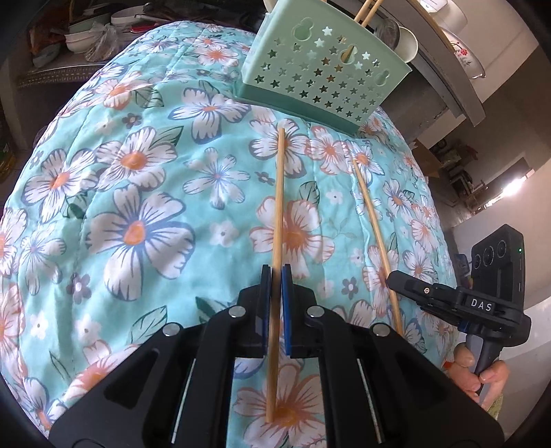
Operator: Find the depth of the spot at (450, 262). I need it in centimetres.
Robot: The camera is 26.1 centimetres from the spot at (450, 262).
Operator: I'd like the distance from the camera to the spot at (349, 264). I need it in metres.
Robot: Estimated at 0.170 metres.
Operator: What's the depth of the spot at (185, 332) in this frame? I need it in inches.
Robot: The spot at (185, 332) sits about 2.5 inches away.
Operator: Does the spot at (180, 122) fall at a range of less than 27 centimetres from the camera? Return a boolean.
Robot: True
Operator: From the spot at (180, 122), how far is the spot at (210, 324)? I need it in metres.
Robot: Roughly 0.155 metres in a straight line.
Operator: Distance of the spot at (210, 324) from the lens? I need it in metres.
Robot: Looks like 0.067 metres.
